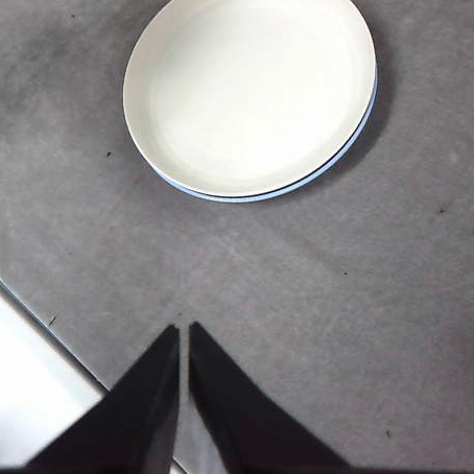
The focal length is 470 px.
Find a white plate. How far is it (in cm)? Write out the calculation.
Pixel: (251, 75)
Endpoints: (124, 87), (373, 87)
Apparent size = 373 − 124 = 249 px
True size ≈ 20.7 cm
Depth = focal length × true size / apparent size = 470 × 20.7 / 249 = 39.1 cm
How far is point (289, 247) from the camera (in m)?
0.357
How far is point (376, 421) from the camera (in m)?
0.304
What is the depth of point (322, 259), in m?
0.346
